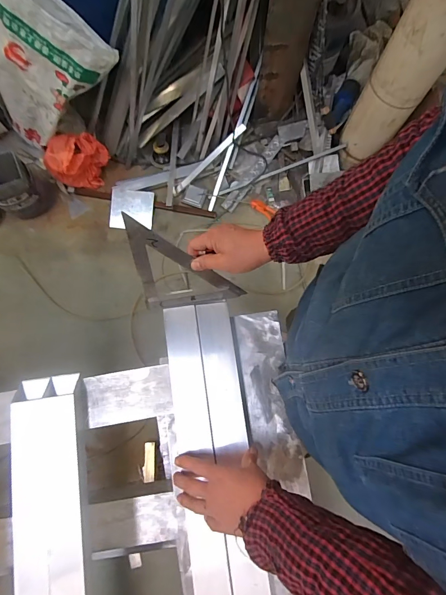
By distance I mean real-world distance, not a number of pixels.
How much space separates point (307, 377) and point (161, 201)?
4.468 feet

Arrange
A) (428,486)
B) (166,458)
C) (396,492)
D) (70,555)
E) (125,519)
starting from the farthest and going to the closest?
(166,458), (125,519), (70,555), (396,492), (428,486)

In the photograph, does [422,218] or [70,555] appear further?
[70,555]

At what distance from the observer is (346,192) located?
0.451 m

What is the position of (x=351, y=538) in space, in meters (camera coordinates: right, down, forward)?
(0.136, 0.254, 0.357)

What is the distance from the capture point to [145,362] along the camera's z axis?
1388 millimetres

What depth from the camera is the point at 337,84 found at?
5.032 ft

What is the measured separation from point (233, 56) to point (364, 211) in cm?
122.0

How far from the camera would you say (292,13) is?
1116 millimetres

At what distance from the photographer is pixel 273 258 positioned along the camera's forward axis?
0.522 meters

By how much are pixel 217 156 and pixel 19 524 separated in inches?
55.25

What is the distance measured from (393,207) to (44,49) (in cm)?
130.8

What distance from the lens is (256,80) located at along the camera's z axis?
1.393 m

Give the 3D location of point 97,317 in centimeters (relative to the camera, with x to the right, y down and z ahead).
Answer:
(-53.4, 8.4, 141.7)

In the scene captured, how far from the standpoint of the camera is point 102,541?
0.742m

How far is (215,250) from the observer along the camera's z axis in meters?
0.561

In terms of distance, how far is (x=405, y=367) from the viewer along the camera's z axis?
235 millimetres

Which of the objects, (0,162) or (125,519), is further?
(0,162)

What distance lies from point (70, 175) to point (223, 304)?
3.650 feet

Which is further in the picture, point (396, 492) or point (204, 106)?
point (204, 106)

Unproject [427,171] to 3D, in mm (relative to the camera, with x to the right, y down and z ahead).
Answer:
(137, -85, 228)

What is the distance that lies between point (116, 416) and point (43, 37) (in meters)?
1.178

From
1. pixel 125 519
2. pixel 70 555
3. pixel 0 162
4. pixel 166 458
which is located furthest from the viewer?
pixel 0 162
